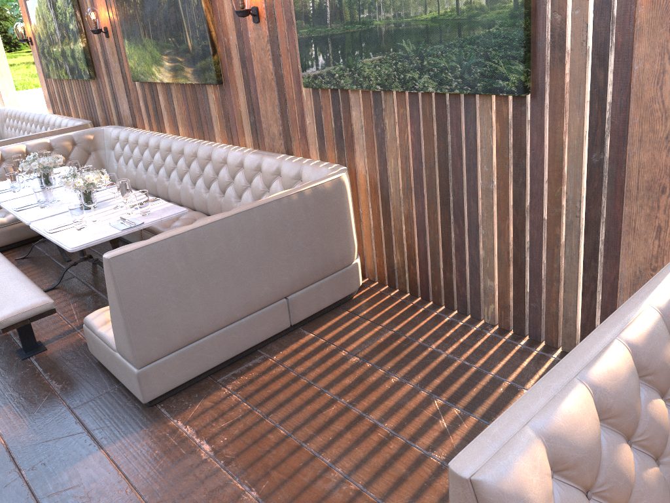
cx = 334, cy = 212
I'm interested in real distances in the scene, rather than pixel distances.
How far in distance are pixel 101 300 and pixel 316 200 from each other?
75.6 inches

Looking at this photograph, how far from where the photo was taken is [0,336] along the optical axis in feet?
12.7

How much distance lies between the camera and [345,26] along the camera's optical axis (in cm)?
345

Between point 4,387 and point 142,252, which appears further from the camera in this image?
point 4,387

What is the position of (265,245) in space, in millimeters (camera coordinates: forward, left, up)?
(3265, 389, -185)

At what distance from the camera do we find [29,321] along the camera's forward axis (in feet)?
11.1

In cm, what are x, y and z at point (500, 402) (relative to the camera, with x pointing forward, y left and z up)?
(274, -78, -90)

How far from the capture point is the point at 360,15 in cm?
333

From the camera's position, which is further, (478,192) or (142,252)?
(478,192)

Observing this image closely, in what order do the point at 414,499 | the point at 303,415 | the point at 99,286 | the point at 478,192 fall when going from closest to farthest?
the point at 414,499, the point at 303,415, the point at 478,192, the point at 99,286

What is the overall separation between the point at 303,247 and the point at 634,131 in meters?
1.85

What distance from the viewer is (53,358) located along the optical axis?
3.54 meters

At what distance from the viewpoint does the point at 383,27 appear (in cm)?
323

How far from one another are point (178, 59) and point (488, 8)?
3.13 m

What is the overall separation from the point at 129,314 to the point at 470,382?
1.71 metres

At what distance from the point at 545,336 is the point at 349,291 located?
125 centimetres

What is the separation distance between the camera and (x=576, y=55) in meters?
2.55

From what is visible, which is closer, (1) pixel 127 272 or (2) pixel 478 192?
(1) pixel 127 272

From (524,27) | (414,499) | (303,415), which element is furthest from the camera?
(303,415)

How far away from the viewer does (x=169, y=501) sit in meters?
2.38

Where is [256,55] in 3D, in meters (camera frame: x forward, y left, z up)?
(4.29, 0.58, 1.16)

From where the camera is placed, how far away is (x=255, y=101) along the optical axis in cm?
449

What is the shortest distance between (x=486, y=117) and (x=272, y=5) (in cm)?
183
